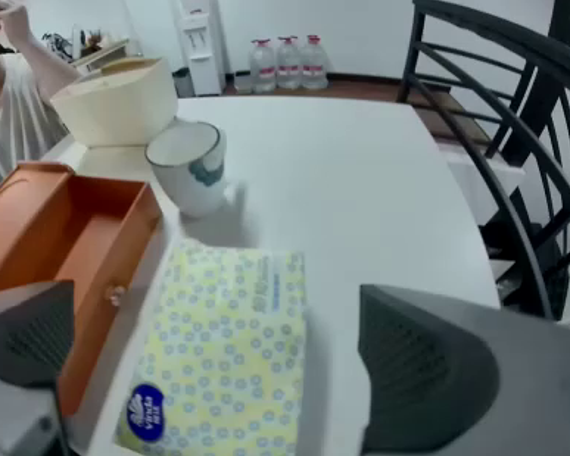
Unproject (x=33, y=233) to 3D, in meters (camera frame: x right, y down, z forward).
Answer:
(-0.257, 0.021, 0.140)

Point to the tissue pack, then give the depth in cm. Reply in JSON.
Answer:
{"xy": [223, 364], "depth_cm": 12.6}

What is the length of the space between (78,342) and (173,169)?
0.165 metres

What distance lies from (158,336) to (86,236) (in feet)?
0.571

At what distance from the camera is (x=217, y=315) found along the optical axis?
0.462 feet

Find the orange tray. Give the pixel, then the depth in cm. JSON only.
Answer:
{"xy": [75, 218], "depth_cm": 20.2}

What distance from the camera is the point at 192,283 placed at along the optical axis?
0.151 m

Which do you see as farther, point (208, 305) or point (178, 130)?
point (178, 130)

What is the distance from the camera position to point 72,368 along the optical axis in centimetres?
11.2

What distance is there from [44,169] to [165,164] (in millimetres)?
195

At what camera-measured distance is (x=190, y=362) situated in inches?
4.85

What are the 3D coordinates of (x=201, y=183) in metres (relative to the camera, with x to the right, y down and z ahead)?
(-0.078, -0.041, 0.196)

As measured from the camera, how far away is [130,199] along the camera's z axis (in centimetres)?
20.9

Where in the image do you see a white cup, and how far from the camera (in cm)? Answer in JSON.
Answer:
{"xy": [186, 164], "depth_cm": 17.2}

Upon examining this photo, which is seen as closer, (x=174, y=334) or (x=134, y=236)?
(x=174, y=334)

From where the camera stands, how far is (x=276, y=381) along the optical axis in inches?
4.98

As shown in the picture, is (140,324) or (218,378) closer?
(218,378)

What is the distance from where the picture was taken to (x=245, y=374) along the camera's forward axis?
0.126 meters

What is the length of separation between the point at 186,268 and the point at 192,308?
31 mm

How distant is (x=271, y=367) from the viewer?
13.1 cm
